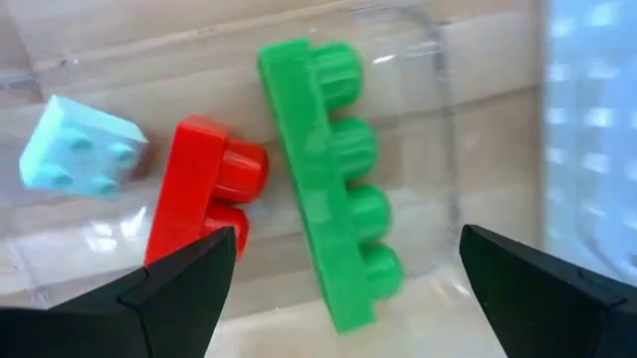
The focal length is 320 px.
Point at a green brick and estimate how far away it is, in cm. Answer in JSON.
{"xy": [311, 75], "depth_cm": 12.2}
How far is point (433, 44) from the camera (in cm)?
15.4
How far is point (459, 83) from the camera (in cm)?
16.0
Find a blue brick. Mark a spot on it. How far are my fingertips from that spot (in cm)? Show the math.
Where the fingertips would meet: pixel (351, 238), depth ≈ 11.0 cm
Blue brick: pixel (81, 157), depth ≈ 12.6 cm
Forward = object depth − fingertip depth = 12.6 − 11.0 = 1.6 cm
Right of the fingertips ≈ -10.5 cm
Down from the fingertips ≈ -2.9 cm
Total distance = √(forward² + right² + down²) = √(1.6² + (-10.5)² + (-2.9)²) = 11.0 cm
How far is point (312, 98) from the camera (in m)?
0.123
